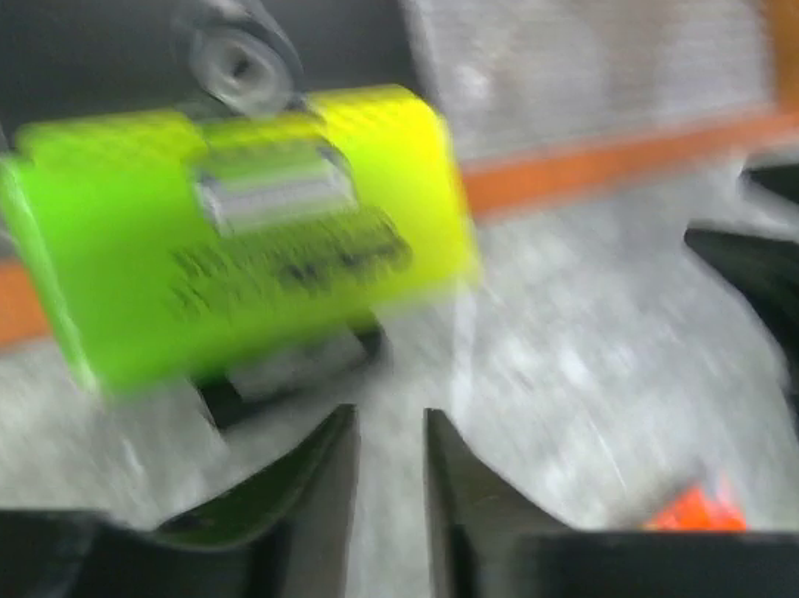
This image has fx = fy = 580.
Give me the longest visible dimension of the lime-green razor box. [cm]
9.8 centimetres
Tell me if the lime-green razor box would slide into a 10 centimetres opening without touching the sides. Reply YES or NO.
YES
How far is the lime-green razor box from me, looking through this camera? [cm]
11.5 centimetres
